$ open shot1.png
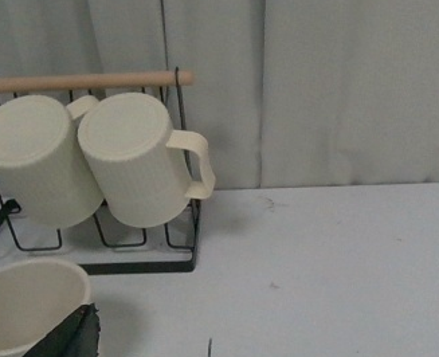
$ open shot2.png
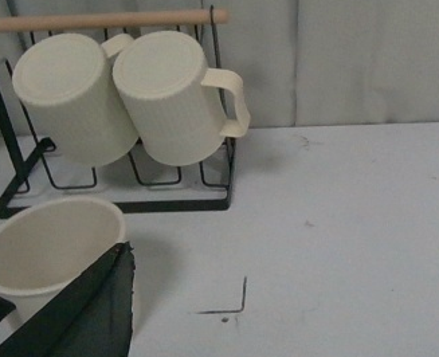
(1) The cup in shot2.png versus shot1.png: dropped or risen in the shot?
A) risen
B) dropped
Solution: A
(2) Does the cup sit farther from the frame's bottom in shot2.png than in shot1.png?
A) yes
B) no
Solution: A
